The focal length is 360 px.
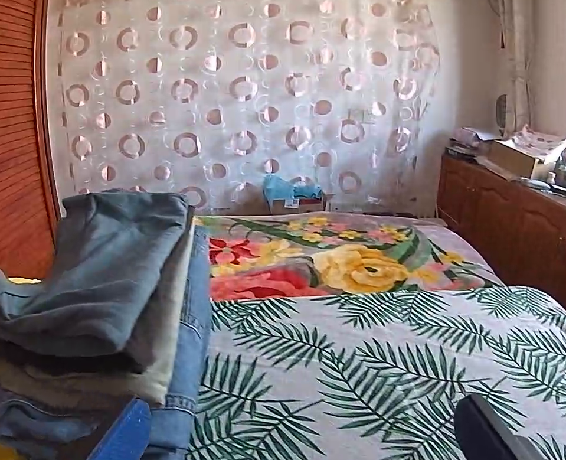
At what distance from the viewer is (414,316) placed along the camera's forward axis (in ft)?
1.37

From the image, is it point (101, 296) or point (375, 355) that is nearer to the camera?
point (101, 296)

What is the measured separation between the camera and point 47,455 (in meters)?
0.18

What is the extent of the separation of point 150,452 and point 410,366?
0.26m

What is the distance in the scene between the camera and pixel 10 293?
0.22 metres

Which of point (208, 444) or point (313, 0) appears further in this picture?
point (313, 0)

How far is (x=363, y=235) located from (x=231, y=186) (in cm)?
98.5

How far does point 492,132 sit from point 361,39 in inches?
41.64

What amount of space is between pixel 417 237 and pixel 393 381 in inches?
45.55

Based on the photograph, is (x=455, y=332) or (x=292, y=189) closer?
(x=455, y=332)

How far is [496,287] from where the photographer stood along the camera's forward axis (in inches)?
19.16

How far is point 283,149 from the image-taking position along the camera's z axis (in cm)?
207.9

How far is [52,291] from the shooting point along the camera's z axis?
0.24 metres

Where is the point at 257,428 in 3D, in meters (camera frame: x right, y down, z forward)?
(-0.023, 0.161, 0.267)

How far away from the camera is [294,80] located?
194.9 centimetres

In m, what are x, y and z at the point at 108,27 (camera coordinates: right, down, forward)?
(-0.983, -1.205, 1.685)

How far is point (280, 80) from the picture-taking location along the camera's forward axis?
6.361ft

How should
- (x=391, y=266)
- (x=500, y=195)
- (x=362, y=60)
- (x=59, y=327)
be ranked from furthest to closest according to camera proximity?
1. (x=362, y=60)
2. (x=500, y=195)
3. (x=391, y=266)
4. (x=59, y=327)

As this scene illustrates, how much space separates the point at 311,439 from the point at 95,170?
2.09 metres

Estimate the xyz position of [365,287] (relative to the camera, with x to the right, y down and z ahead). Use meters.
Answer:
(0.237, 0.162, 1.023)

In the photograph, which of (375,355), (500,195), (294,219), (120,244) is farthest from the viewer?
(500,195)

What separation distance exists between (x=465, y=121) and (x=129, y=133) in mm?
2042

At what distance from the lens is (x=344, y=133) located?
2.08 m
